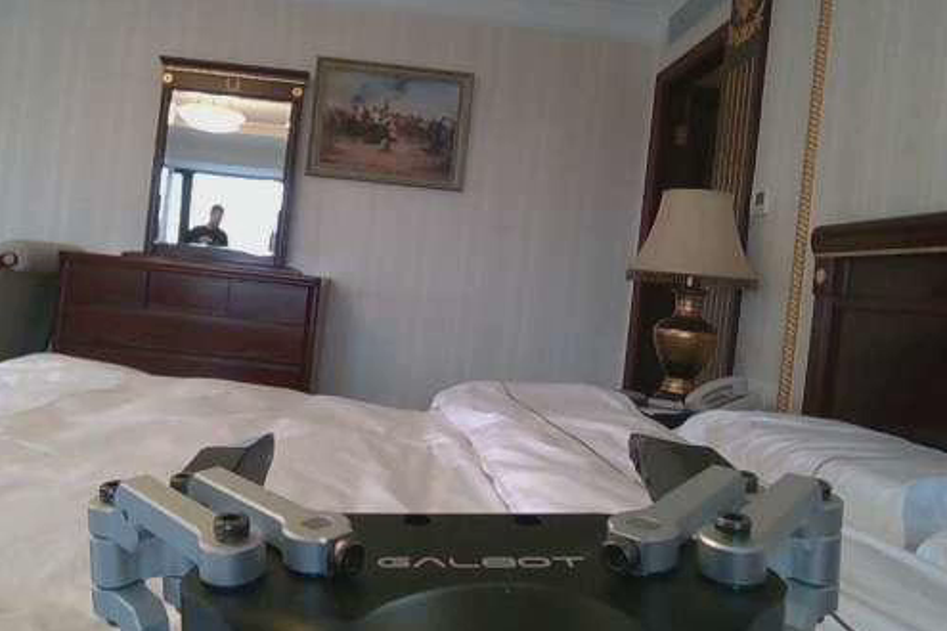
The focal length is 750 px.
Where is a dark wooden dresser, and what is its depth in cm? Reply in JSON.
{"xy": [169, 318], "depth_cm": 332.6}
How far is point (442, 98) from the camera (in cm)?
384.4
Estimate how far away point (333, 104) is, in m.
3.820
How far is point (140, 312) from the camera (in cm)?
332.0
